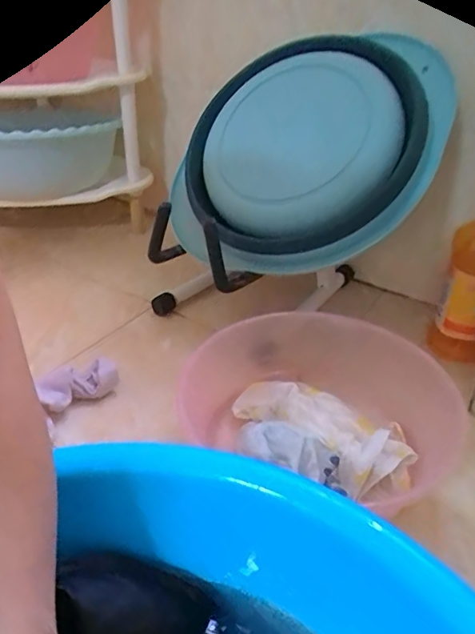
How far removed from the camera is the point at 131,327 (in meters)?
0.79

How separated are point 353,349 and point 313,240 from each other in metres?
0.16

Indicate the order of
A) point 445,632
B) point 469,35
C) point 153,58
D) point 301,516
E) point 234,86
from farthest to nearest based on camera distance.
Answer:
point 153,58 → point 234,86 → point 469,35 → point 301,516 → point 445,632

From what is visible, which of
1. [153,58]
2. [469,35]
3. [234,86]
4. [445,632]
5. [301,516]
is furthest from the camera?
[153,58]

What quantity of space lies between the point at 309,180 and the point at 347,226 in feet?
0.29

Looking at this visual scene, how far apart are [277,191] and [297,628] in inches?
22.08

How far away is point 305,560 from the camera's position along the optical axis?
345 millimetres

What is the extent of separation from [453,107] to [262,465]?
20.02 inches

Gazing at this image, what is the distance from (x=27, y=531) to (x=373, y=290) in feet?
2.36

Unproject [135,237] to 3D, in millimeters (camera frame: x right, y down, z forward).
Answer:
(-204, -159, 1008)

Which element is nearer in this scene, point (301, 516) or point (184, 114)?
point (301, 516)

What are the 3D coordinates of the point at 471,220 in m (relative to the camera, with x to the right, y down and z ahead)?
(0.306, -0.126, 0.659)

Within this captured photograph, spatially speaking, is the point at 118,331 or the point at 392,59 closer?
the point at 392,59

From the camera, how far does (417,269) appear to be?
0.83m

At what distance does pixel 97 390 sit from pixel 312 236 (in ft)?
1.16

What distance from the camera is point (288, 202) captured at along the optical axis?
0.73 m

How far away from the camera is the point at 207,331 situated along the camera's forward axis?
0.79m

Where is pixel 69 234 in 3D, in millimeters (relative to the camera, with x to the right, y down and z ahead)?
(-348, -169, 1041)

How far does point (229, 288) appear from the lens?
2.108ft

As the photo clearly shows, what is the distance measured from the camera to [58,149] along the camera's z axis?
1044 millimetres

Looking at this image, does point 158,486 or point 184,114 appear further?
point 184,114

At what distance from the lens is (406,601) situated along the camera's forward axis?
29.9cm

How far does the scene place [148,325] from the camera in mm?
786
